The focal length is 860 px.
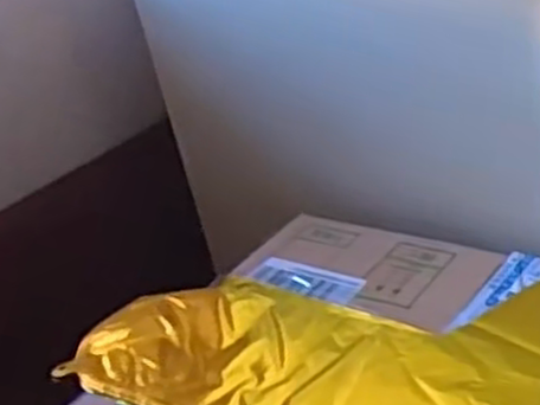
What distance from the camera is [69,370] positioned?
70.2 cm

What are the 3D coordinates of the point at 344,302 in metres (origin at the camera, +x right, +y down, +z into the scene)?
(0.061, 0.078, 0.688)

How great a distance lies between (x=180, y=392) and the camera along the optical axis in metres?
0.652

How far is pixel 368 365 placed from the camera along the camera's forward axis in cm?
61.0

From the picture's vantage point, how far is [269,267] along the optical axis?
760 millimetres

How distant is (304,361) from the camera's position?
639 millimetres

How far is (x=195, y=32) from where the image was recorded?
0.998m

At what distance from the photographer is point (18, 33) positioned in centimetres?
114.6

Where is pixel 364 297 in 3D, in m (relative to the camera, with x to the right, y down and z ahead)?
(0.076, 0.075, 0.688)

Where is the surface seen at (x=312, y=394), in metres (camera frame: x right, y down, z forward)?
(0.033, 0.129, 0.608)

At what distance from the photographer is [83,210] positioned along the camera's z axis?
115.0 cm

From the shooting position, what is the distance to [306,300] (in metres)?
0.699

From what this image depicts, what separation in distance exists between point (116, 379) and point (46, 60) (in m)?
0.637
